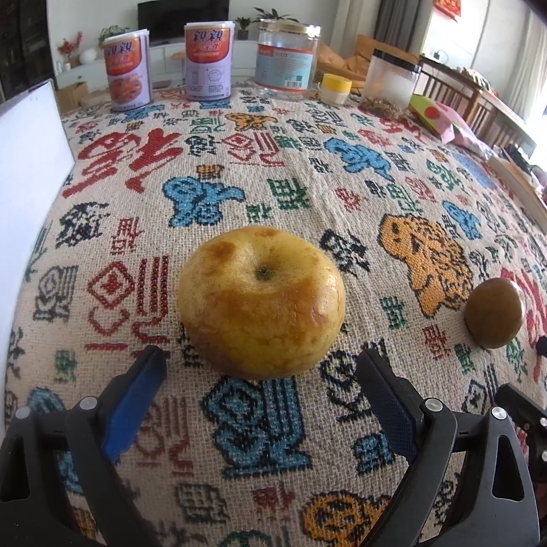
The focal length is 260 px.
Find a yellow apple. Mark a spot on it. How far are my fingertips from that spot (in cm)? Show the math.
Where the fingertips would meet: at (259, 346), depth ≈ 13.1 cm
Yellow apple: at (261, 301), depth ≈ 8.0 cm
Forward = object depth - fingertip depth = 8.0 - 13.1 = -5.1 cm
Right of the fingertips ≈ 0.1 cm
Down from the fingertips ≈ -2.8 cm
Distance = √(forward² + right² + down²) = √((-5.1)² + 0.1² + (-2.8)²) = 5.8 cm
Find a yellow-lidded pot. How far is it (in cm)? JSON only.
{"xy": [337, 86], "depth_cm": 29.9}
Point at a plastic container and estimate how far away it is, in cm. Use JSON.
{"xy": [391, 82], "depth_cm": 28.7}
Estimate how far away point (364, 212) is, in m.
0.187
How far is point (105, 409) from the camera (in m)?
0.062
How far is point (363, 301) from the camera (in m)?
0.141
